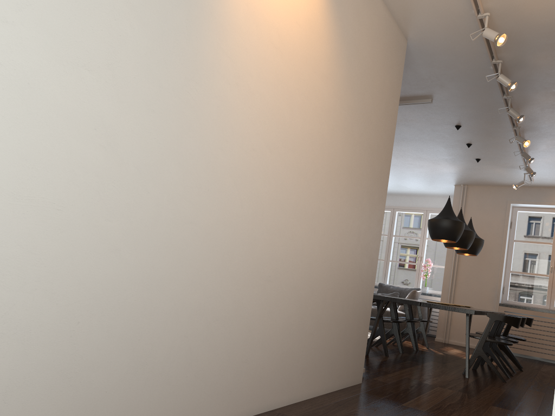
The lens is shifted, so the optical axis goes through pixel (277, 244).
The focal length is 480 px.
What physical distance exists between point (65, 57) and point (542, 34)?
3503mm

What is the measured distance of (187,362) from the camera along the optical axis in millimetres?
2018

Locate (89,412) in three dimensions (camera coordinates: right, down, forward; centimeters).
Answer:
(-64, 57, 162)

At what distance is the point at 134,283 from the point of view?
174 centimetres

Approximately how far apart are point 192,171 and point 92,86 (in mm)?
524

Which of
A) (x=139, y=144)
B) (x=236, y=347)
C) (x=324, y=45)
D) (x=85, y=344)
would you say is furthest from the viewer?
(x=324, y=45)

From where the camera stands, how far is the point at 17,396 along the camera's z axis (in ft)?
4.62

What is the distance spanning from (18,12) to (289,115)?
56.5 inches

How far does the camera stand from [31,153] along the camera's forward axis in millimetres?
1378

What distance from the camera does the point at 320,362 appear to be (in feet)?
10.1

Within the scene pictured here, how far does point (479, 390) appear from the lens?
417cm

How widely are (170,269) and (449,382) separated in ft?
11.2

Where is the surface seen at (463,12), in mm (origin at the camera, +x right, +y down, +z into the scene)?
(1334, -1658, 3433)

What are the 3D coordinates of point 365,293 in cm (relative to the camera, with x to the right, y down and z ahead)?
(67, 38, 365)

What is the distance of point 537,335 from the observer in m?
7.57

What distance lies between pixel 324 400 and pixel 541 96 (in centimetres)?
361

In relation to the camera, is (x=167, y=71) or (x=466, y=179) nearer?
(x=167, y=71)

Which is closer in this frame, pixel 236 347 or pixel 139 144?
pixel 139 144

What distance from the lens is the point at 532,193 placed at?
789 centimetres

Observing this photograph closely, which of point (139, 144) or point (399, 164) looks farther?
point (399, 164)

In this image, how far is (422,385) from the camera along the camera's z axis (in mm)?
4026

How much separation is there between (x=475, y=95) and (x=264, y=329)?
3.59 meters

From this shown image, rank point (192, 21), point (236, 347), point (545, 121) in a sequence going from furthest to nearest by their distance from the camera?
point (545, 121), point (236, 347), point (192, 21)
